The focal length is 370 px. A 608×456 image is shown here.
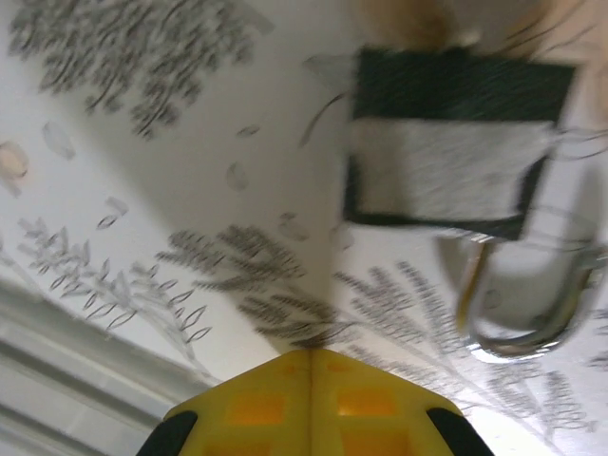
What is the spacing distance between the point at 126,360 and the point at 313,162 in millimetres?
78

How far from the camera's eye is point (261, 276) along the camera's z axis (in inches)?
3.35

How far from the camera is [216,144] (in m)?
0.07

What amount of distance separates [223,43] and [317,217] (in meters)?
0.04

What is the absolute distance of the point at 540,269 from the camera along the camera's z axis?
7.4 centimetres

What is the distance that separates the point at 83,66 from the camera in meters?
0.07

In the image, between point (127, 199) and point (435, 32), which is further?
point (127, 199)

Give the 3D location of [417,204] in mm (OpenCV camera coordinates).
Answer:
(18, -4, 60)

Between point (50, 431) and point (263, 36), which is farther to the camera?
point (50, 431)

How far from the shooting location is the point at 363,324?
3.39 inches

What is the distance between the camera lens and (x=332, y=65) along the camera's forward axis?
0.07 metres

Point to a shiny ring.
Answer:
(521, 304)

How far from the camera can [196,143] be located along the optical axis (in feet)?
0.24

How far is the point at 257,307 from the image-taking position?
0.09 m

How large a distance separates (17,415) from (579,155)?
0.17 metres

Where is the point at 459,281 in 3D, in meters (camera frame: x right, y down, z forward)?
(0.032, 0.011, 0.078)

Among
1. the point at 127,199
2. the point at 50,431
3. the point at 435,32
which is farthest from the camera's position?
the point at 50,431

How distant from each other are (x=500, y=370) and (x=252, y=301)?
0.197 ft
